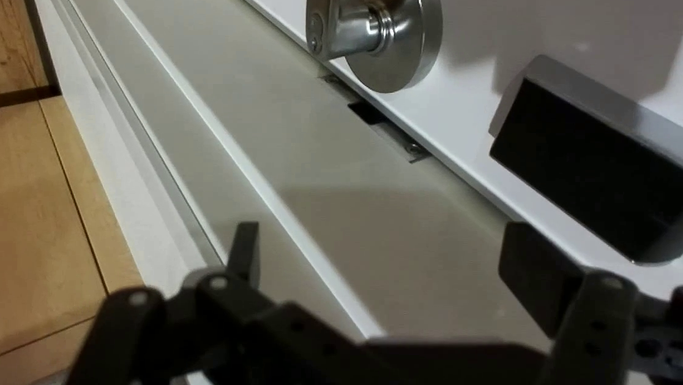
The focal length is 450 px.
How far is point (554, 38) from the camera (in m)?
0.23
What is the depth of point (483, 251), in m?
0.26
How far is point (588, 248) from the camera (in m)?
0.24
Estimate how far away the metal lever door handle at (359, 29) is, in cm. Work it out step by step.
Physical span ~ 8.4 cm
Edge pixels: (306, 29), (442, 29)
Span in pixels = 442 - 306 = 136 px
Distance = focal length * physical span / span in pixels = 450 * 8.4 / 136 = 27.8 cm
